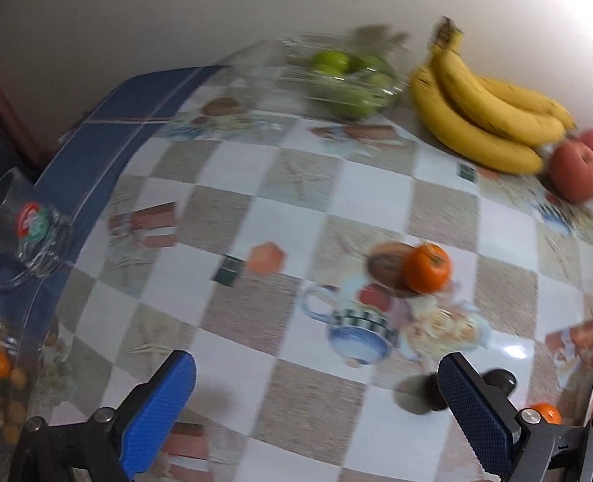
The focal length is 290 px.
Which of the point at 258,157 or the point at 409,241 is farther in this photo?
the point at 258,157

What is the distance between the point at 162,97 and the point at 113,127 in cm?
9.3

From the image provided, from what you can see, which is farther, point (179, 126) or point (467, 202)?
point (179, 126)

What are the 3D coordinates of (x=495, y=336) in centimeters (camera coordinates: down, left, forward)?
(7.1, -15.3, 17.8)

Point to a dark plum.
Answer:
[432, 391]

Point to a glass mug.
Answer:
(24, 231)

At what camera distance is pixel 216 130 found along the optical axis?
31.9 centimetres

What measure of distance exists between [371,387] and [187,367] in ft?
0.432

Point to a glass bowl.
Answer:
[0, 388]

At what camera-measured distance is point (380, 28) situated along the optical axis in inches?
12.00

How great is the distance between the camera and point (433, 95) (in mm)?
252

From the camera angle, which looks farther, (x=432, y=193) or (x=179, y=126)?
(x=179, y=126)

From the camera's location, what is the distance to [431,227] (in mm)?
229

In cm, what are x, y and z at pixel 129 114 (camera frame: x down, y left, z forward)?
(-21.4, 27.7, 39.4)

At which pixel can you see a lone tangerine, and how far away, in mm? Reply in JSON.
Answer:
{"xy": [426, 267], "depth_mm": 183}

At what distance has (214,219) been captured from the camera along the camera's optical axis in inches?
10.08

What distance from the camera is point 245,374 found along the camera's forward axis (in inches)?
7.49

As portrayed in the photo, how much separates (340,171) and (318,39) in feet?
0.753

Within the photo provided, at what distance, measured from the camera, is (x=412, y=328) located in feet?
0.631

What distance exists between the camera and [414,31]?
0.289 m

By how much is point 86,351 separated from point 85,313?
3.8 cm
